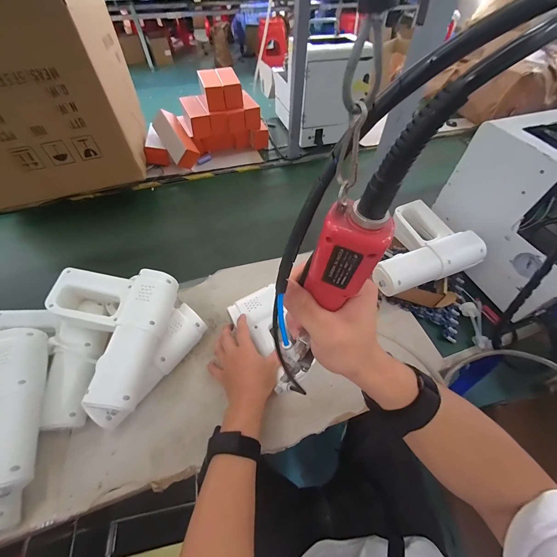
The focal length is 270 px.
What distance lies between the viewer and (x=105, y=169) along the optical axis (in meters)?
0.701

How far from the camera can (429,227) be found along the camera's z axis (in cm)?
55.9

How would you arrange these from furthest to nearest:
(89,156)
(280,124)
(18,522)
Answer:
(280,124) → (89,156) → (18,522)

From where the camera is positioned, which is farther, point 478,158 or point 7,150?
point 7,150

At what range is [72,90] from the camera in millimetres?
578

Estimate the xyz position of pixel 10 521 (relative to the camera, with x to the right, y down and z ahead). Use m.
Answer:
(-0.349, 0.316, 0.349)

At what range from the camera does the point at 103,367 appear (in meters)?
0.373

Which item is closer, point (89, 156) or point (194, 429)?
point (194, 429)

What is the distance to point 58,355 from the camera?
1.426 feet

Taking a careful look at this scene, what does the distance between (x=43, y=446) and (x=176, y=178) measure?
0.725 m

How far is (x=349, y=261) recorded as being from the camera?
166 millimetres

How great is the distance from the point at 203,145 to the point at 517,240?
88.0cm

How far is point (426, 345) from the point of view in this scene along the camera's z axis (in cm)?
51.6

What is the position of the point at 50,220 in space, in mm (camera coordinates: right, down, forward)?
(-658, -167, 777)

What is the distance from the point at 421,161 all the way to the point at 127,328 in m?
1.161

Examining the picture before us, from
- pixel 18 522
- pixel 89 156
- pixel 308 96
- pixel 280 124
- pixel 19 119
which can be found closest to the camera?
pixel 18 522

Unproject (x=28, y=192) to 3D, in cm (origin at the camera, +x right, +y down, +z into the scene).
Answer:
(-63.8, -22.0, 68.5)

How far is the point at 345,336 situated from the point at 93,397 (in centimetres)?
33.7

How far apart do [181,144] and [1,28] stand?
382mm

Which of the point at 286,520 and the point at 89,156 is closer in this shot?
the point at 286,520

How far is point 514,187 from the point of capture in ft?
1.552

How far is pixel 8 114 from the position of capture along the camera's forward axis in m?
0.562

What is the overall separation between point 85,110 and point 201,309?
52.8 centimetres
